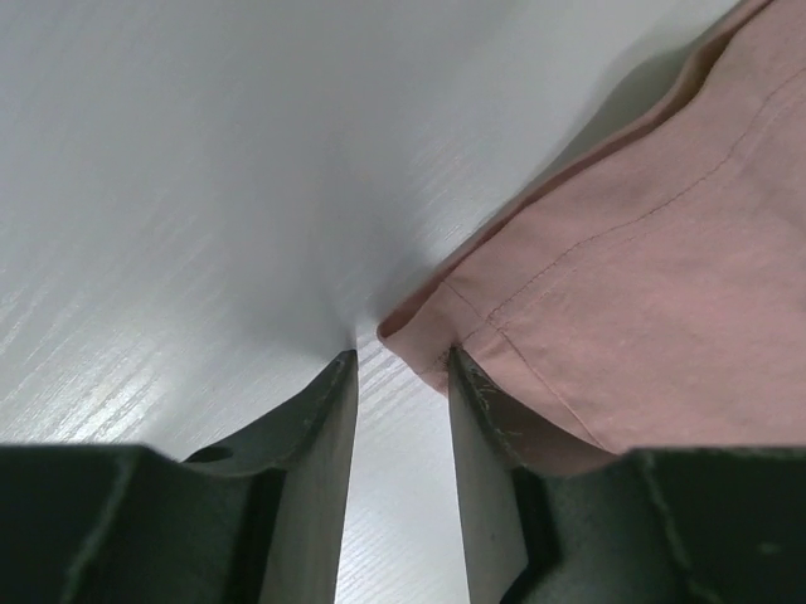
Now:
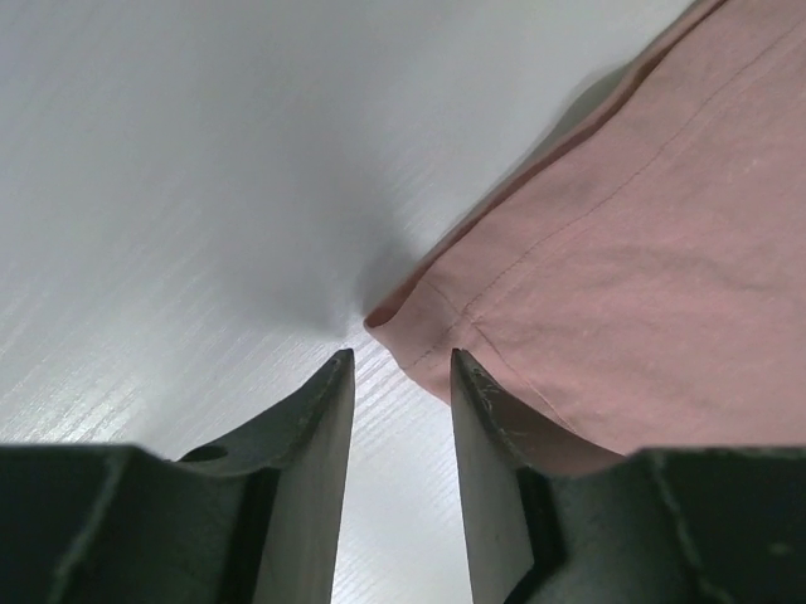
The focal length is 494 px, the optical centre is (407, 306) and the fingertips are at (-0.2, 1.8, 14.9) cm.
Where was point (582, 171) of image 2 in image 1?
[634, 173]
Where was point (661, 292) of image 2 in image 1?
[715, 305]
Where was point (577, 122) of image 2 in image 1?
[632, 118]
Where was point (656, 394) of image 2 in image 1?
[695, 410]
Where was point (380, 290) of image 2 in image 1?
[396, 297]
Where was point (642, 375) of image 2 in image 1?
[681, 389]
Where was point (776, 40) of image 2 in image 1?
out of view
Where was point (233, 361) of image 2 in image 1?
[243, 362]
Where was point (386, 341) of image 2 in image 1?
[401, 349]
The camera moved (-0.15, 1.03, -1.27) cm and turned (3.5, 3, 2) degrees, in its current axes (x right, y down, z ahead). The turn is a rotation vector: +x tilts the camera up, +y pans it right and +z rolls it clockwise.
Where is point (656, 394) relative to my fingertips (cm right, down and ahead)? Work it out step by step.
In image 1: (695, 410)
Lens distortion: small
With the camera's turn undone = (695, 410) rotated by (-3.5, -3, -2) degrees = (669, 429)
Parallax in y = 429 - 394 = 35 px
Pixels from centre = 429 - 306 = 123 px
Depth = (focal length * move down - pixels from centre * move ahead) / parallax = (494 * 1.03 - 123 * (-1.27)) / 35 = (508.82 - (-156.21)) / 35 = 665.03 / 35 = 19.0 cm
Right of the camera = (x - centre x) * depth / focal length = (656 - 407) * 19.0 / 494 = 9.6 cm
Down from the camera = (y - centre y) * depth / focal length = (394 - 306) * 19.0 / 494 = 3.4 cm
From the fingertips = (right, down, depth) - fingertips = (9.6, 3.4, 19.0) - (-0.2, 1.8, 14.9) = (9.8, 1.6, 4.1) cm
Between the fingers? no
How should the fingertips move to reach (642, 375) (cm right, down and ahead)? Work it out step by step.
In image 1: (681, 389)
Lens distortion: small
With the camera's turn undone = (681, 389) rotated by (-3.5, -3, -2) degrees = (654, 409)
Parallax in y = 409 - 375 = 34 px
Pixels from centre = 409 - 306 = 103 px
Depth = (focal length * move down - pixels from centre * move ahead) / parallax = (494 * 1.03 - 103 * (-1.27)) / 34 = (508.82 - (-130.81)) / 34 = 639.63 / 34 = 18.8 cm
Right of the camera = (x - centre x) * depth / focal length = (642 - 407) * 18.8 / 494 = 8.9 cm
Down from the camera = (y - centre y) * depth / focal length = (375 - 306) * 18.8 / 494 = 2.6 cm
From the fingertips = (right, down, depth) - fingertips = (8.9, 2.6, 18.8) - (-0.2, 1.8, 14.9) = (9.1, 0.8, 3.9) cm
Between the fingers? no
